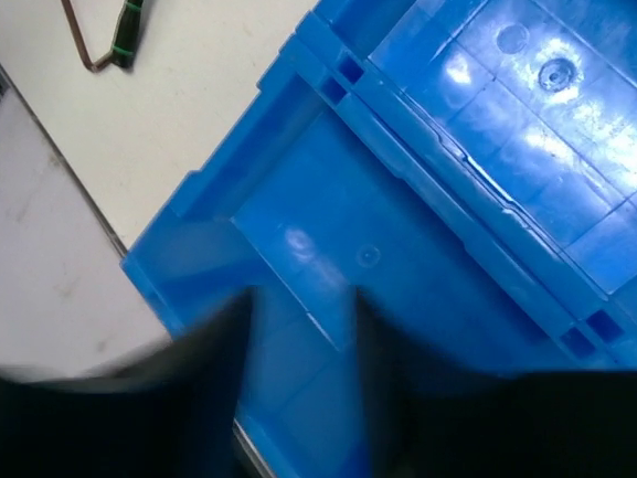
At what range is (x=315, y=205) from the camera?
307 millimetres

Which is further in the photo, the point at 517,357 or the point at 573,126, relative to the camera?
the point at 517,357

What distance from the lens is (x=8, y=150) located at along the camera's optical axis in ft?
1.441

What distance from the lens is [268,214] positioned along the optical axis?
0.321 metres

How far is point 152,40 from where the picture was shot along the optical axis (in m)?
0.354

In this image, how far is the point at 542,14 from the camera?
0.241 m

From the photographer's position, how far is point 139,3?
1.115 feet

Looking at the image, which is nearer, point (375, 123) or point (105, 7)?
point (375, 123)

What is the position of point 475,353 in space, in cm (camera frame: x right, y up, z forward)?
(9.9, -7.3, 27.0)

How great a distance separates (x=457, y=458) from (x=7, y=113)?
532mm

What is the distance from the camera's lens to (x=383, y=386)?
7.2 cm

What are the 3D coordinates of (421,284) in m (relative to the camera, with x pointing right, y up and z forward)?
(0.067, -0.030, 0.281)

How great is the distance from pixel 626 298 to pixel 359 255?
0.156 metres

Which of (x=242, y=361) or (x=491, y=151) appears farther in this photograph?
(x=491, y=151)

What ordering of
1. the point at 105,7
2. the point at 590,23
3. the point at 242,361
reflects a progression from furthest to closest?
the point at 105,7
the point at 590,23
the point at 242,361

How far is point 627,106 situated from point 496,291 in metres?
0.122

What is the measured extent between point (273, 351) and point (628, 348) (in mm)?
177

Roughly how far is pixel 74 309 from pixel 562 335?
0.422m

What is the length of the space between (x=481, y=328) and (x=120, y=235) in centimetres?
31.0

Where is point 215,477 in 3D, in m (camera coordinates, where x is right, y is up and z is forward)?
(-0.022, -0.051, 0.091)

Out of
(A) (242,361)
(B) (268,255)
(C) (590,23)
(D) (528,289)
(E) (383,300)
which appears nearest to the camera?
(A) (242,361)

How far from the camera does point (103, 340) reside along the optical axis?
0.406 metres

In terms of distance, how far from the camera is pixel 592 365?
5.90 inches
